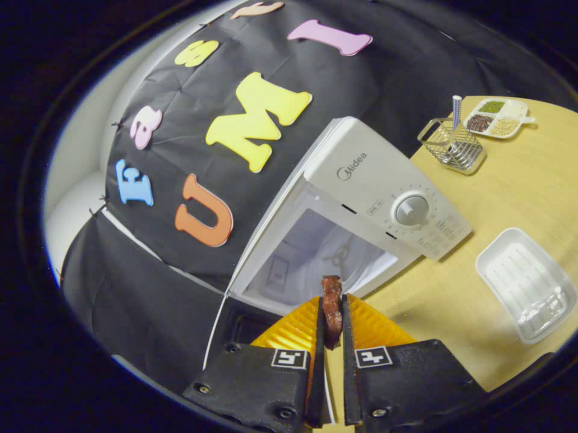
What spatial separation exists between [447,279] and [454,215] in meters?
0.122

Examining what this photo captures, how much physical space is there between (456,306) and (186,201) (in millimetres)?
989

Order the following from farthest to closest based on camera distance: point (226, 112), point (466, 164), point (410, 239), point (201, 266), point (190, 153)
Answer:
1. point (201, 266)
2. point (190, 153)
3. point (226, 112)
4. point (466, 164)
5. point (410, 239)

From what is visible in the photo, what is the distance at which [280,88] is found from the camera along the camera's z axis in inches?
20.84

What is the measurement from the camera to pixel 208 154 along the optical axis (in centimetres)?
70.4

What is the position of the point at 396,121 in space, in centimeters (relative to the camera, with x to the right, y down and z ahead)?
(33.3, -36.3, 48.9)

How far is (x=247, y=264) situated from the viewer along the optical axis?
318 millimetres

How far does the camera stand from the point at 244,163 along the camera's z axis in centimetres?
70.1

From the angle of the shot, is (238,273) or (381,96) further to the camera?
(381,96)

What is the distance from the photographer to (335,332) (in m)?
0.091

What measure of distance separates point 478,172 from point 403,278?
0.296 meters

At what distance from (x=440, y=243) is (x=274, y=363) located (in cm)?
27.4

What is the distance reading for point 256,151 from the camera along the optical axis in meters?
0.672

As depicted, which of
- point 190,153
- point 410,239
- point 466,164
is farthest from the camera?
point 190,153

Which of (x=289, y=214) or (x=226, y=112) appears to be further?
(x=226, y=112)

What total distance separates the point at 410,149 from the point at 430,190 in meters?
0.490

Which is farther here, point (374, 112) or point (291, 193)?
point (374, 112)

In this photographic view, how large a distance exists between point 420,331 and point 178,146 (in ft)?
3.344

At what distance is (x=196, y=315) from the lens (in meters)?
0.693

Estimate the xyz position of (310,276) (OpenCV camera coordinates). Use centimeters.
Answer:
(5.0, 17.5, 46.8)

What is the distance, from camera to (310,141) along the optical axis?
61.2 cm

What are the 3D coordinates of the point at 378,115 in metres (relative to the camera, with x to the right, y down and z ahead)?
(0.269, -0.381, 0.494)

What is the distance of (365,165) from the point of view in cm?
17.1
